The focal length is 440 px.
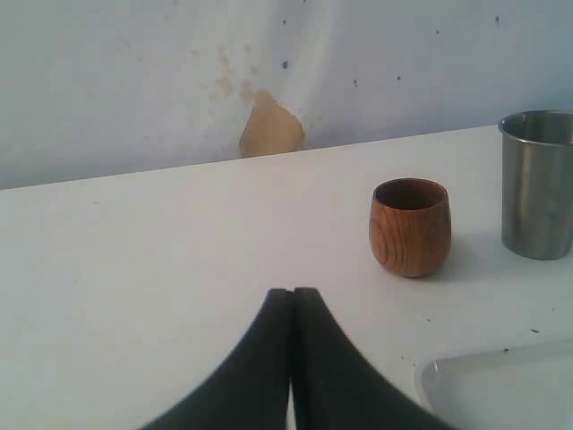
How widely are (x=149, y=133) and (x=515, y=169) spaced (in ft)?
1.84

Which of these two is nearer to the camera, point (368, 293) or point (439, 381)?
point (439, 381)

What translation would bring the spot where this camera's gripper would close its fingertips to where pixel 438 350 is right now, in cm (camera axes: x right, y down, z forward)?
(11.5, 8.7, 22.0)

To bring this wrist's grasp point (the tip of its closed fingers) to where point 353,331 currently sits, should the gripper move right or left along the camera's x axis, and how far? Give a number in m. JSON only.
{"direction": "right", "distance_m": 0.055}

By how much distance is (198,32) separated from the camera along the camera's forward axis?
674mm

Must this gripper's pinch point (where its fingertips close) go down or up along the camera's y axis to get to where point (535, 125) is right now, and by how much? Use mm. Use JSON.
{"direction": "up", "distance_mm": 97}

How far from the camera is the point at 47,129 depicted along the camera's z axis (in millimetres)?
725

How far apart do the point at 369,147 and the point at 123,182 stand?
0.40 meters

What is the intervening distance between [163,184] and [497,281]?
18.82 inches

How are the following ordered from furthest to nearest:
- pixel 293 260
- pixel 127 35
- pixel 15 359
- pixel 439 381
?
pixel 127 35 > pixel 293 260 > pixel 15 359 > pixel 439 381

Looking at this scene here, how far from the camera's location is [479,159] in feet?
2.08

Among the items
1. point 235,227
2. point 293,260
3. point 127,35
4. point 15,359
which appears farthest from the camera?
point 127,35

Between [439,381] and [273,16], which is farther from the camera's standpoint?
[273,16]

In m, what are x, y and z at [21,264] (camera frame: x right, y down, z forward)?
(-0.306, 0.081, 0.517)

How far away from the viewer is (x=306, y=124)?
0.75 meters

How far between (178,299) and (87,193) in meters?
0.34

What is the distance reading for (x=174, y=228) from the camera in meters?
0.55

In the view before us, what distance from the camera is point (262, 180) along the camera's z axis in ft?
2.13

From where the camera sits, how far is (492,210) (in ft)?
1.67

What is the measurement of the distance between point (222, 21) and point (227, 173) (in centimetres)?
22.9

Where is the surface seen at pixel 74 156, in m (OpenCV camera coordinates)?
(-0.355, -0.065, 0.750)

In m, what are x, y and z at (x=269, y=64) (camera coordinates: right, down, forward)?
(-0.024, -0.207, 0.702)

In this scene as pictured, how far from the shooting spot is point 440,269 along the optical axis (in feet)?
1.39

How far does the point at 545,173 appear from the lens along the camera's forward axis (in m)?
0.37

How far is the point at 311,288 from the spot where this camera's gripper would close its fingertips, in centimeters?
30.2

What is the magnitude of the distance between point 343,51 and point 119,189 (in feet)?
1.34

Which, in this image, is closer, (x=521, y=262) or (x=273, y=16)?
(x=521, y=262)
